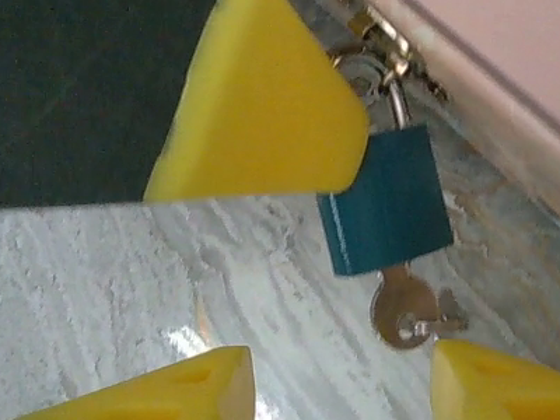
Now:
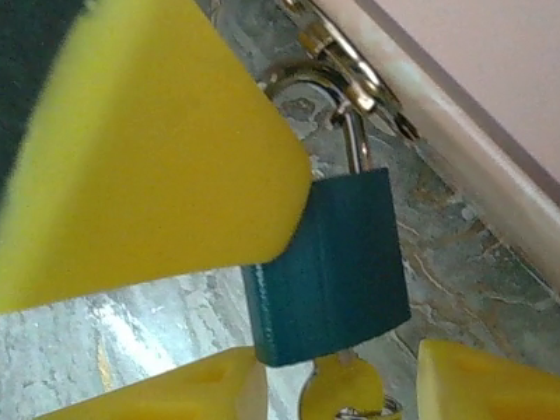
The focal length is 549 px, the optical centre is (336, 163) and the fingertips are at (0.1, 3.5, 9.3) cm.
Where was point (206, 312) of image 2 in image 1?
[287, 268]
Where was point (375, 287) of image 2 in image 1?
[422, 214]
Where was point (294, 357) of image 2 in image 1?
[365, 267]
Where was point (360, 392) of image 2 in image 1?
[420, 302]
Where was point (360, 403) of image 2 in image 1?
[420, 312]
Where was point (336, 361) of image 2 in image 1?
[399, 273]
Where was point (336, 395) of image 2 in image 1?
[401, 303]
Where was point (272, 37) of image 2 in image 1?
[329, 29]
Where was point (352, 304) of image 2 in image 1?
[406, 226]
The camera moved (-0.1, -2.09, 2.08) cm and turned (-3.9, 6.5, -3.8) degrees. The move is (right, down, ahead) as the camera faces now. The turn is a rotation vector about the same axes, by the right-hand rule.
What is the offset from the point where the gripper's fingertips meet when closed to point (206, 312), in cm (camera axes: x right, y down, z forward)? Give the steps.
Same point in image 1: (287, 268)
Lens distortion: small
Without the rotation = (287, 268) rotated by (3.9, -6.5, 3.8) degrees = (218, 226)
Disparity in y = 226 − 312 = -86 px
Pixels from centre = 226 − 163 = 63 px
Depth = (focal length × move down − pixels from centre × move ahead) ÷ disparity = (549 × (-2.09) − 63 × 2.08) ÷ (-86) = (-1147.41 − 131.04) ÷ (-86) = -1278.45 ÷ (-86) = 14.9 cm
Right of the camera = (x − centre x) × depth ÷ focal length = (206 − 336) × 14.9 ÷ 549 = -3.5 cm
Down from the camera = (y − centre y) × depth ÷ focal length = (312 − 163) × 14.9 ÷ 549 = 4.0 cm
From the fingertips = (right, down, depth) − fingertips = (-3.5, 4.0, 14.9) − (0.1, 3.5, 9.3) = (-3.6, 0.5, 5.6) cm
Between the fingers? no
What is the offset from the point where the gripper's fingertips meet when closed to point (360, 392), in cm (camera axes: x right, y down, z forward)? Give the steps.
Same point in image 1: (420, 302)
Lens distortion: small
Without the rotation = (420, 302) rotated by (3.9, -6.5, 3.8) degrees = (348, 265)
Disparity in y = 265 − 392 = -127 px
Pixels from centre = 265 − 163 = 102 px
Depth = (focal length × move down − pixels from centre × move ahead) ÷ disparity = (549 × (-2.09) − 102 × 2.08) ÷ (-127) = (-1147.41 − 212.16) ÷ (-127) = -1359.57 ÷ (-127) = 10.7 cm
Right of the camera = (x − centre x) × depth ÷ focal length = (360 − 336) × 10.7 ÷ 549 = 0.5 cm
Down from the camera = (y − centre y) × depth ÷ focal length = (392 − 163) × 10.7 ÷ 549 = 4.5 cm
From the fingertips = (right, down, depth) − fingertips = (0.5, 4.5, 10.7) − (0.1, 3.5, 9.3) = (0.4, 1.0, 1.4) cm
Between the fingers? maybe
